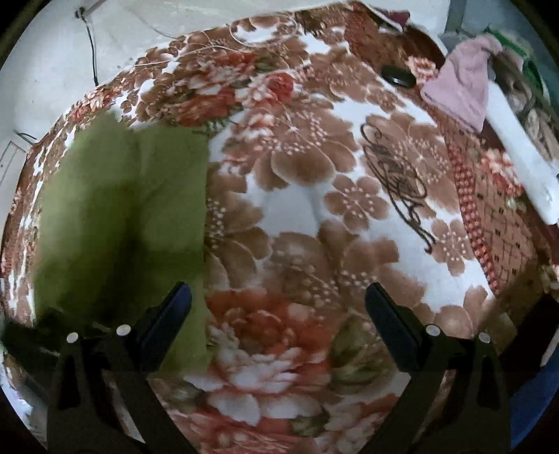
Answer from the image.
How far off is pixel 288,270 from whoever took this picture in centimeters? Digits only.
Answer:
23.8
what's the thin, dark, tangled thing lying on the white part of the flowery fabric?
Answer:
looks like a bunched-up cord
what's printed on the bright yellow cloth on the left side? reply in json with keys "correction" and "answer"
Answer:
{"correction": "the cloth on the left is olive green, not bright yellow", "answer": "no print is visible on it, it looks plain"}
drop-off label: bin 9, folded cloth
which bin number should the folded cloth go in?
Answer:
bin 9
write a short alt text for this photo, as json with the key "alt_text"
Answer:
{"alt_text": "two black gripper fingers over a brown and red floral sheet, with folded green fabric on the left"}
